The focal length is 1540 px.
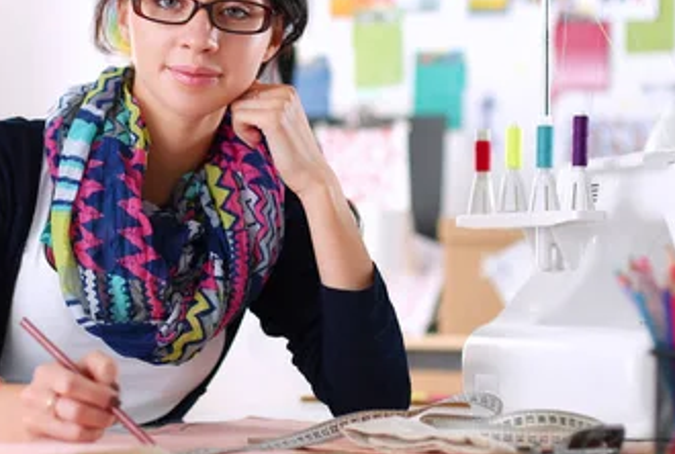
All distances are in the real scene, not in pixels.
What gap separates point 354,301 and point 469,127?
9.24 ft

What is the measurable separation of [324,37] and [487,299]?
1.03 m

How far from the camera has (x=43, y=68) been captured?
190 inches

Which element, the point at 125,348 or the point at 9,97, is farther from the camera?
the point at 9,97

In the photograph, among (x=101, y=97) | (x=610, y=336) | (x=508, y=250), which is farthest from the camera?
(x=508, y=250)

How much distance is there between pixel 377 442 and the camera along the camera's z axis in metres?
1.19

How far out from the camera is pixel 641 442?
1.28 metres

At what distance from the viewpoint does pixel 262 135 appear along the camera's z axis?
1858 millimetres

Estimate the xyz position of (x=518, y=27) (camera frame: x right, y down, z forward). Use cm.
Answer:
(53, -58, 447)

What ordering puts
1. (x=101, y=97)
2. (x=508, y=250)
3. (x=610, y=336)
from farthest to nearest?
(x=508, y=250), (x=101, y=97), (x=610, y=336)

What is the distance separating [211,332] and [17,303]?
221 millimetres

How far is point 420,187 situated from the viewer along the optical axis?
451 centimetres

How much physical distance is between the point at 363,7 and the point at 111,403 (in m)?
3.57

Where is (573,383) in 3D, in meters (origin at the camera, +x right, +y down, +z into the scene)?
(0.23, 0.15, 1.52)

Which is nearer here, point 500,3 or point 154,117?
point 154,117

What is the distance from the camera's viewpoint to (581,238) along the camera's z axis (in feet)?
5.53

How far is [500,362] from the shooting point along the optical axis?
1.58 meters

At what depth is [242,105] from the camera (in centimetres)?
171

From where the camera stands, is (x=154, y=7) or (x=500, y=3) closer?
(x=154, y=7)

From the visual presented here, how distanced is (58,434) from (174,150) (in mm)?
744

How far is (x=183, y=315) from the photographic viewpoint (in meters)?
1.72

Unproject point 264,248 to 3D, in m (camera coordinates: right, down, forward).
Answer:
(-0.09, 0.03, 1.81)

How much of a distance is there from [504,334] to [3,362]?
0.57 metres
